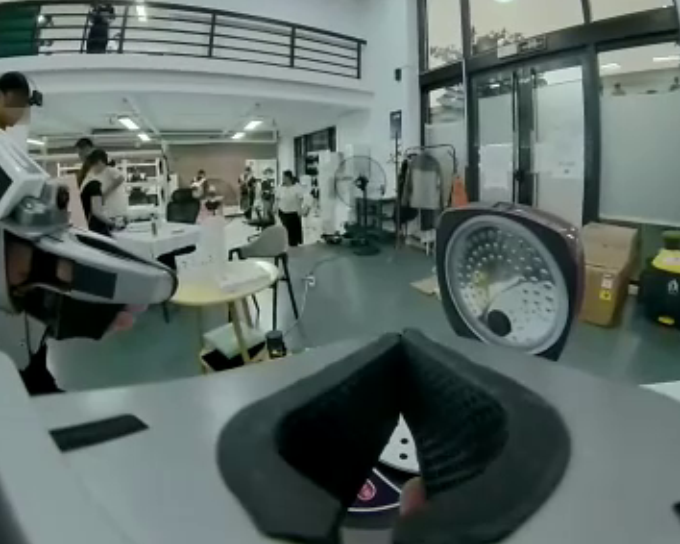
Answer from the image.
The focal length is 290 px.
Operator: How far away from the viewer does point (655, 295) sit?
Robot: Close to 1.50 m.
Operator: point (525, 198) further than 4 m from cam
Robot: No
Operator: What's the distance to point (327, 187) from the camera position?
Robot: Its depth is about 5.22 m.
Operator: What's the as-the-crow-flies distance from point (425, 62) to point (327, 187)?
Robot: 2.78 m
Operator: Give an estimate of the distance between point (525, 198) and point (552, 110).
Robot: I get 1.05 m.
Operator: How far off is point (425, 62) from whoever took this picture?
Robot: The depth is 3.46 m.
Operator: closer one? point (352, 79) / point (552, 110)
Robot: That would be point (552, 110).
Operator: How far away does point (600, 202) sit from the point where this was shot?
Robot: It's about 2.10 m away.
